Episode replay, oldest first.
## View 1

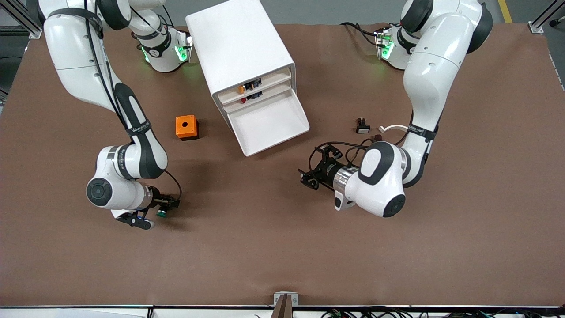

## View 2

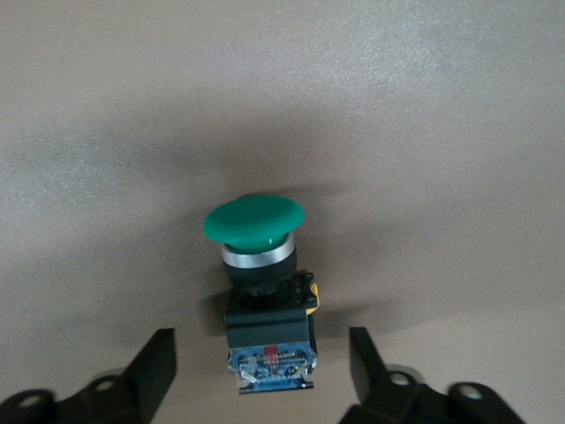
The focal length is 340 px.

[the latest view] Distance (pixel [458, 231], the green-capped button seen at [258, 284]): 3.6 inches
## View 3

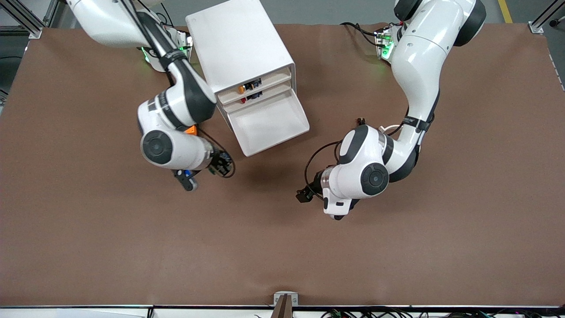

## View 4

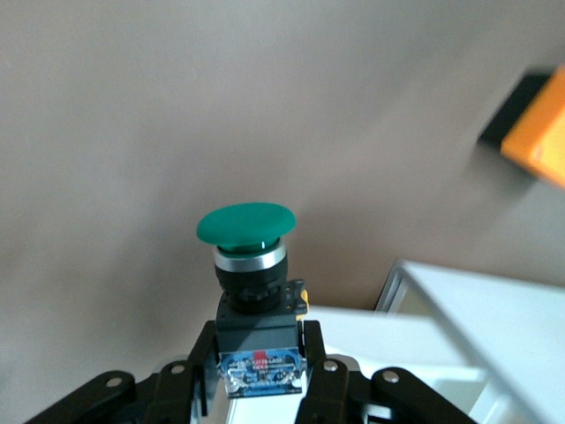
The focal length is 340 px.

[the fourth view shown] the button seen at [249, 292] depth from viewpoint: 5.2 inches
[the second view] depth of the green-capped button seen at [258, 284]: 5.1 inches
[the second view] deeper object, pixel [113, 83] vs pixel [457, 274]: Pixel [457, 274]
